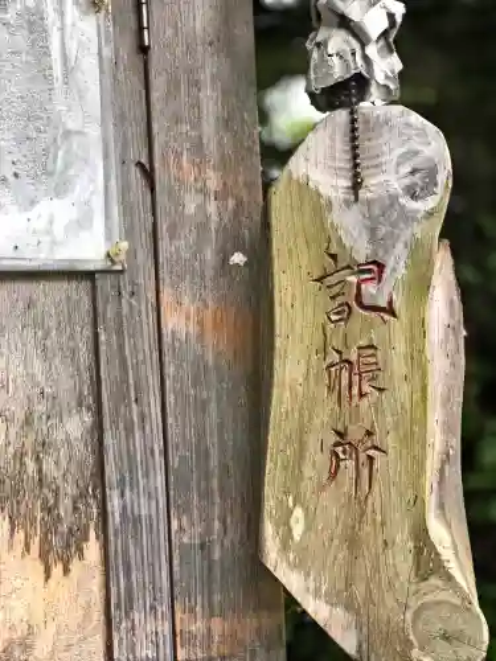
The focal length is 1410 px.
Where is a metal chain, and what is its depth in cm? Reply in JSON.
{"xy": [355, 138], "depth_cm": 80.1}
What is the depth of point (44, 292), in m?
0.80
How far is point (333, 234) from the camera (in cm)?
79.7
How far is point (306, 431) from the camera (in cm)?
80.0
